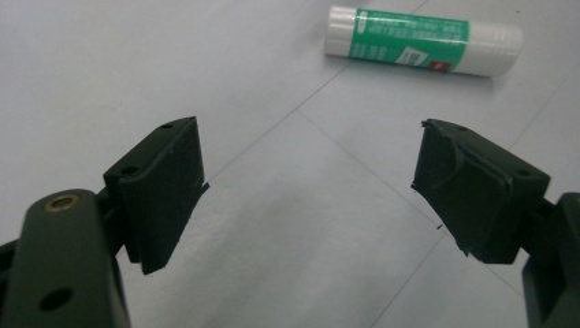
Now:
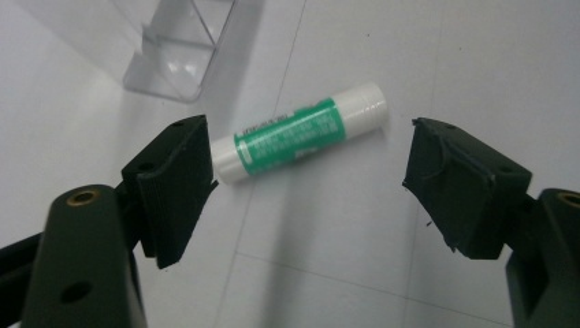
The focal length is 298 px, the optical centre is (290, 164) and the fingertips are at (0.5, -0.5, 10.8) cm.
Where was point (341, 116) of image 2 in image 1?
[469, 36]
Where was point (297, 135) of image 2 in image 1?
[418, 30]
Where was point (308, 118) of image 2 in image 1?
[437, 21]
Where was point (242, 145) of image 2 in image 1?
[363, 16]
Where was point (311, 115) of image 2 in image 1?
[440, 21]
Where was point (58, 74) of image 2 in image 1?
out of view
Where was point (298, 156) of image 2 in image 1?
[402, 59]
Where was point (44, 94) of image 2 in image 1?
out of view
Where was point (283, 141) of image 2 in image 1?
[402, 28]
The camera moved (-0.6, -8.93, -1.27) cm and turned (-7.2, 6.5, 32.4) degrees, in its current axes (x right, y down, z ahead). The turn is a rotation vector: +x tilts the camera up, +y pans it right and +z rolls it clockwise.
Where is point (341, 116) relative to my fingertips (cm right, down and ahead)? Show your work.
In image 1: (469, 36)
Lens distortion: small
Corrected for the turn = (469, 36) rotated by (7.2, -6.5, -32.4) degrees = (332, -74)
Shift in y = -74 - 116 = -190 px
Pixels from centre = -74 - 164 = -238 px
Depth = (focal length * move down - pixels from centre * move ahead) / shift = (298 * (-8.93) - (-238) * (-1.27)) / (-190) = (-2661.14 - 302.26) / (-190) = -2963.4 / (-190) = 15.6 cm
Right of the camera = (x - centre x) * depth / focal length = (341 - 290) * 15.6 / 298 = 2.7 cm
Down from the camera = (y - centre y) * depth / focal length = (116 - 164) * 15.6 / 298 = -2.5 cm
Offset = (right, down, depth) - fingertips = (2.7, -2.5, 15.6) - (0.5, -0.5, 10.8) = (2.2, -2.0, 4.8) cm
Is that point where the fingertips would close? no
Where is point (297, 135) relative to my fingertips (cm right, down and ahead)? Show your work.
In image 1: (418, 30)
Lens distortion: small
Corrected for the turn = (418, 30) rotated by (7.2, -6.5, -32.4) degrees = (284, -54)
Shift in y = -54 - 135 = -189 px
Pixels from centre = -54 - 164 = -218 px
Depth = (focal length * move down - pixels from centre * move ahead) / shift = (298 * (-8.93) - (-218) * (-1.27)) / (-189) = (-2661.14 - 276.86) / (-189) = -2938 / (-189) = 15.5 cm
Right of the camera = (x - centre x) * depth / focal length = (297 - 290) * 15.5 / 298 = 0.4 cm
Down from the camera = (y - centre y) * depth / focal length = (135 - 164) * 15.5 / 298 = -1.5 cm
Offset = (right, down, depth) - fingertips = (0.4, -1.5, 15.5) - (0.5, -0.5, 10.8) = (-0.1, -1.0, 4.7) cm
Is that point where the fingertips would close? no
